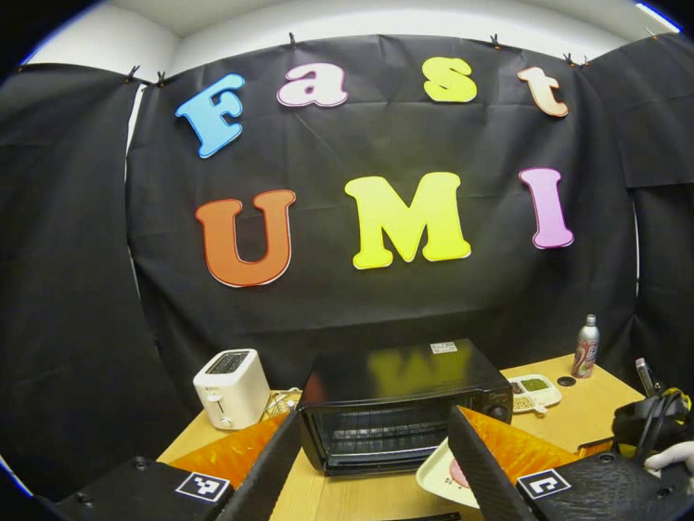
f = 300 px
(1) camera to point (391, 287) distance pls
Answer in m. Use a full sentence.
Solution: From where the picture was taken, point (391, 287) is about 0.775 m away.
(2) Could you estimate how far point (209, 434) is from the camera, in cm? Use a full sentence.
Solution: In this image, the depth of point (209, 434) is roughly 50.5 cm.
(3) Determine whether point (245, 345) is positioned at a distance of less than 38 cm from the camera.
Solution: no
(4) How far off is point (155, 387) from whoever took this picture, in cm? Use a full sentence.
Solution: In this image, the depth of point (155, 387) is roughly 69.4 cm.
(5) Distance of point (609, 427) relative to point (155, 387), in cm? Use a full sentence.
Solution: Going straight from point (155, 387) to point (609, 427) covers 117.0 cm.
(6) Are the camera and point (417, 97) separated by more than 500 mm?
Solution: yes
